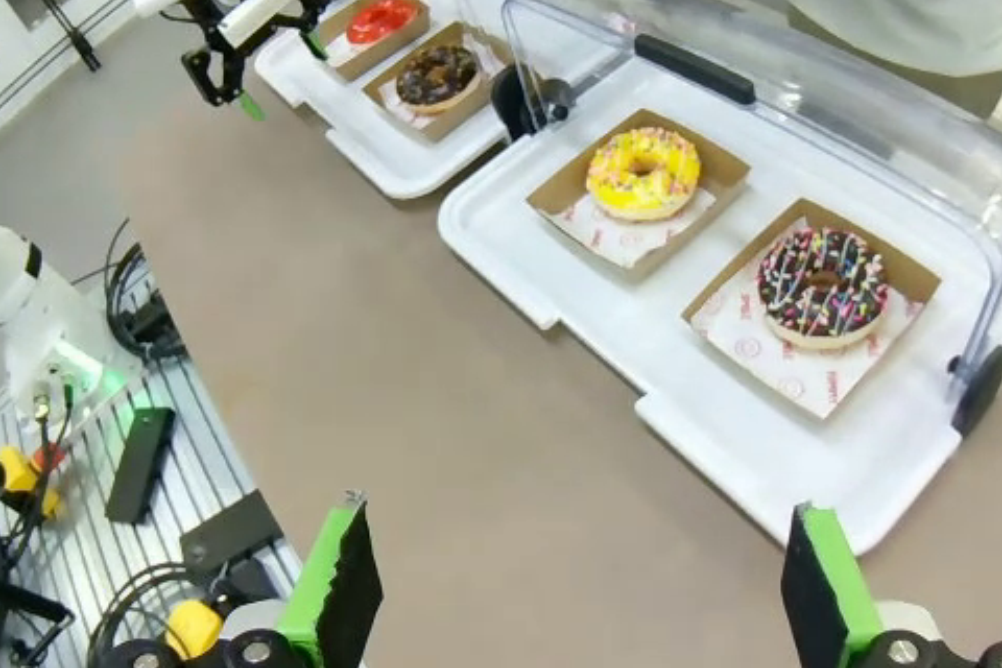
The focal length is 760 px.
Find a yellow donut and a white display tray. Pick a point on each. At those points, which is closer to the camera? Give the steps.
Yellow donut: at (646, 172), depth ≈ 62.5 cm
White display tray: at (863, 464), depth ≈ 44.7 cm
Depths: 44.7 < 62.5
Closer to the camera: white display tray
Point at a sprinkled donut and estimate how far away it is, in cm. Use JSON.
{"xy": [821, 276], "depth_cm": 49.9}
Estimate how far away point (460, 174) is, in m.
0.720
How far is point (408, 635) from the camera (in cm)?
47.6
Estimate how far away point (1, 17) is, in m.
3.110
